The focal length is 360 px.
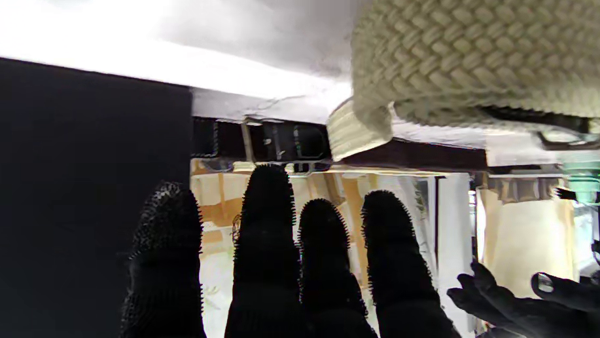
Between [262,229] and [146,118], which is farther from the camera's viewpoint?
[146,118]

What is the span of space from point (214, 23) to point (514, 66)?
0.305 feet

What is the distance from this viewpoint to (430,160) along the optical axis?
426mm

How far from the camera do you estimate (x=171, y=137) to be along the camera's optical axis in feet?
0.615

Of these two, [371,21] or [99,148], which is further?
[99,148]

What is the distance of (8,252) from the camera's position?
0.152 m

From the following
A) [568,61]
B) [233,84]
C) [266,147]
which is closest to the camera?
[568,61]

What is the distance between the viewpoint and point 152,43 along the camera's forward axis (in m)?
0.138

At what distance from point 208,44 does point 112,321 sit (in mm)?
129

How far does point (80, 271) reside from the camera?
16.5cm

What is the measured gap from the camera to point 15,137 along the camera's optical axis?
15.4 cm

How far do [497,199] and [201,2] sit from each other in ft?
9.023

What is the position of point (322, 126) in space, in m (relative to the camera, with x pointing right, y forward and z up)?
(0.020, 0.307, 0.037)

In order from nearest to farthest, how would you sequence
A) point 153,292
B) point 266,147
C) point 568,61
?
point 568,61 < point 153,292 < point 266,147

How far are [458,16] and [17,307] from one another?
18.7 cm

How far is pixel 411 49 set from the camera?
0.086 metres

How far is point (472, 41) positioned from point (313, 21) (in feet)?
0.181

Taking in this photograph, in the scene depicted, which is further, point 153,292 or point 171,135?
point 171,135

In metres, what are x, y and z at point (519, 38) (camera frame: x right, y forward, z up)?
(0.051, 0.076, 0.030)

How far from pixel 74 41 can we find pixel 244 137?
0.156 m

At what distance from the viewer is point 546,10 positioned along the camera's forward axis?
0.249 feet

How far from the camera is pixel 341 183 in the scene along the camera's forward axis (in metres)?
1.110

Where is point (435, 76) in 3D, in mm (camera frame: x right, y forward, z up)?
(33, 83, 22)
